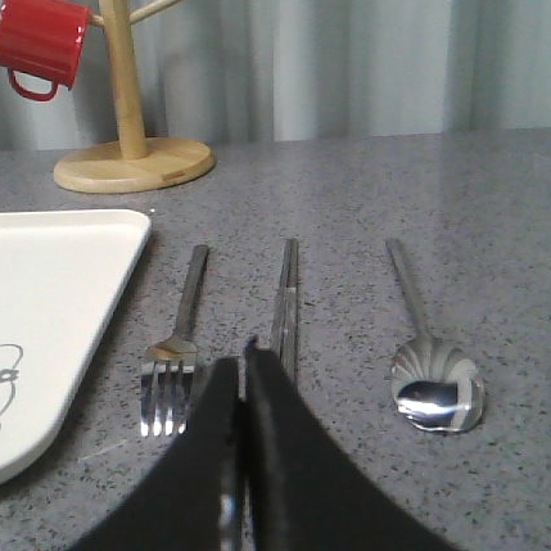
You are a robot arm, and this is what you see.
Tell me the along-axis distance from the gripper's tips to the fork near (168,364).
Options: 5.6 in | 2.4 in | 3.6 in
5.6 in
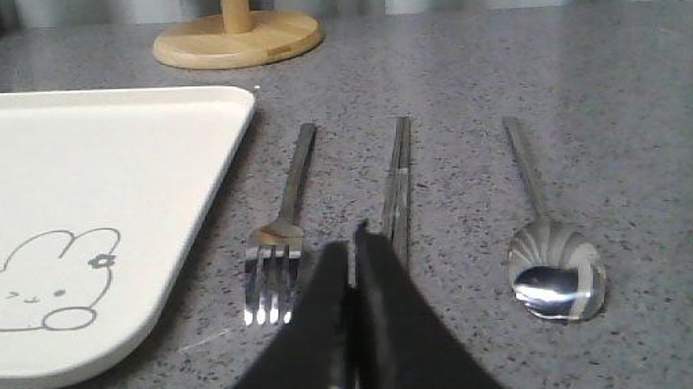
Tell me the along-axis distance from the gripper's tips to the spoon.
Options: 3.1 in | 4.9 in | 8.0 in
4.9 in
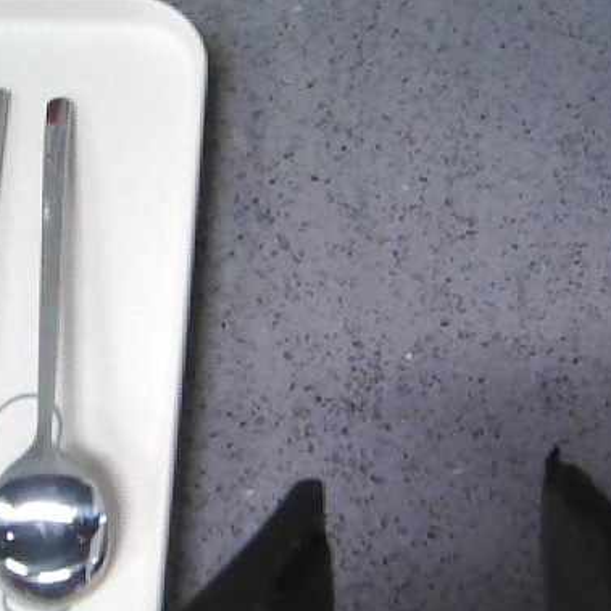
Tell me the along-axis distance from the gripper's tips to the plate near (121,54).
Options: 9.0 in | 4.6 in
9.0 in
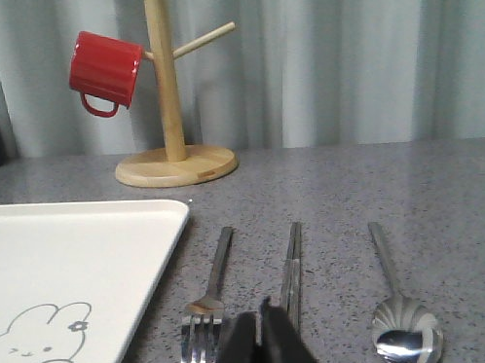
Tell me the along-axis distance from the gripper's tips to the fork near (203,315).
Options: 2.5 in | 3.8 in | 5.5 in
5.5 in
